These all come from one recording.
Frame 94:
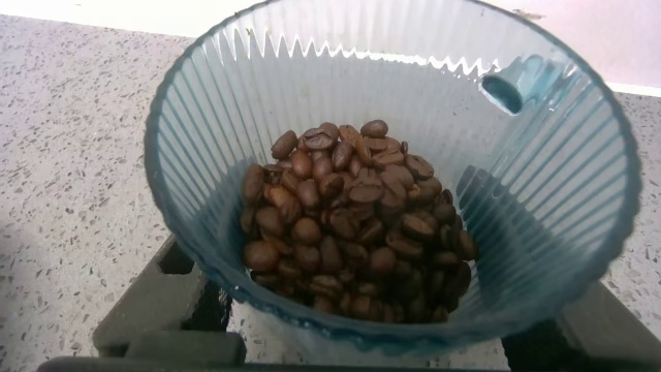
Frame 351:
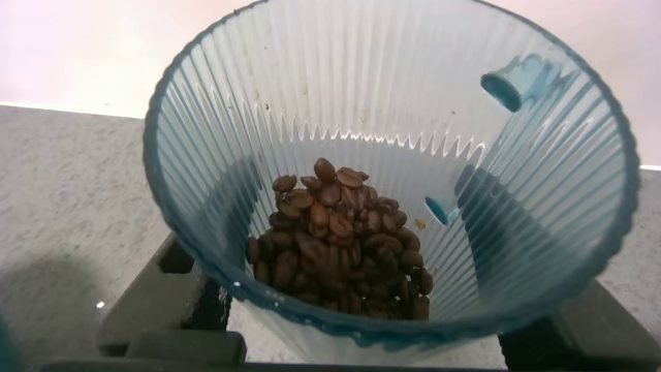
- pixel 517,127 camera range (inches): 4.4
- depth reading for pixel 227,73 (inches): 4.2
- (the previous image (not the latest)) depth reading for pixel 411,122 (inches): 5.6
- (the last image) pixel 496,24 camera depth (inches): 4.2
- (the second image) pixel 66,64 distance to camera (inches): 14.9
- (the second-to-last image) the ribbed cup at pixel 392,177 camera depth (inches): 4.5
